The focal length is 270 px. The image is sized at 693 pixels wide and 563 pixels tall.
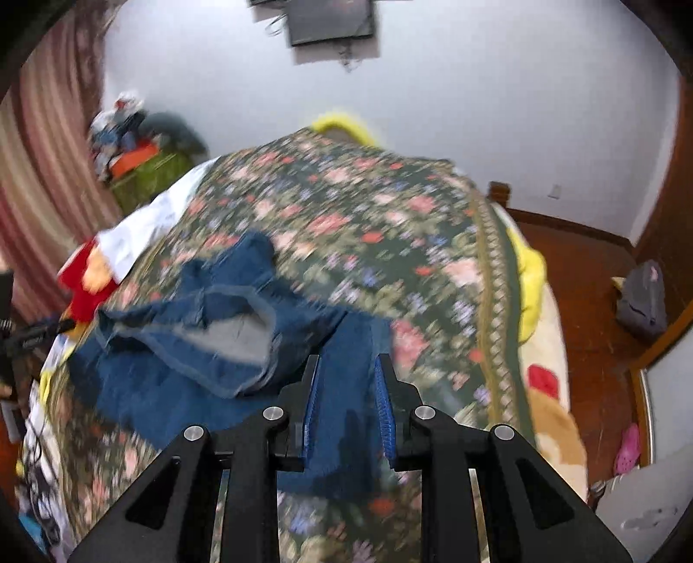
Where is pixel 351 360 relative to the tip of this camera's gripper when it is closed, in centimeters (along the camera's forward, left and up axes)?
(9.8, -0.1, -2.2)

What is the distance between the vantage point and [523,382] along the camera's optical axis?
0.245 meters

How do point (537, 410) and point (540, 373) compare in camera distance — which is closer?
point (537, 410)

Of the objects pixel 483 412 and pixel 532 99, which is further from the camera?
pixel 532 99

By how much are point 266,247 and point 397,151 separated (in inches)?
48.07

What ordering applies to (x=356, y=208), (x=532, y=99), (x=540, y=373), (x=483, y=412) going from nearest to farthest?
(x=483, y=412) → (x=540, y=373) → (x=356, y=208) → (x=532, y=99)

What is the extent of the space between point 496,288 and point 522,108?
4.120 ft

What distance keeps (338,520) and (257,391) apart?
13.6 centimetres

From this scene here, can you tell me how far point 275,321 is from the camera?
0.622 feet

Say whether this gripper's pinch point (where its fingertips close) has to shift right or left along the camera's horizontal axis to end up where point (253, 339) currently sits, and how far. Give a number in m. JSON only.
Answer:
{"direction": "left", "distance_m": 0.110}

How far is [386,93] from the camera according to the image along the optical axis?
1.019m

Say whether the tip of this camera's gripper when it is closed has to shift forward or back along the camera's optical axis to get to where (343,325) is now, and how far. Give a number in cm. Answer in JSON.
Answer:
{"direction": "forward", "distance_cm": 11.9}

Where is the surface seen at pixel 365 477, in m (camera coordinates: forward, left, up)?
(0.184, -0.014, -0.155)

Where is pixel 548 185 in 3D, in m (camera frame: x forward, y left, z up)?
(1.134, -1.156, 0.625)

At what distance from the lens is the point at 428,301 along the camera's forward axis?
0.308 metres

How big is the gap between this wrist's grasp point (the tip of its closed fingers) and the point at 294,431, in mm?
61

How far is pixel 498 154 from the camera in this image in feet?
3.660

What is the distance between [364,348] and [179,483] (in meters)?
0.198

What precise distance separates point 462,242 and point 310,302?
0.244 m

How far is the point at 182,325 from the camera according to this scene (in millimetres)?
309

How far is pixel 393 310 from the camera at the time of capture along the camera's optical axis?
0.296 metres

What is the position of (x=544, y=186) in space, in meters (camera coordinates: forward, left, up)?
(1.153, -1.135, 0.616)

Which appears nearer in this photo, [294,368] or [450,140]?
[294,368]

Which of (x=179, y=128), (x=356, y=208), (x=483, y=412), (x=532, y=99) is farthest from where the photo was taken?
(x=179, y=128)

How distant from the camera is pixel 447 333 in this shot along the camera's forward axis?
0.283m

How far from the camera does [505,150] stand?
1.085 m

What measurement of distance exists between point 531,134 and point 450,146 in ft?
1.558
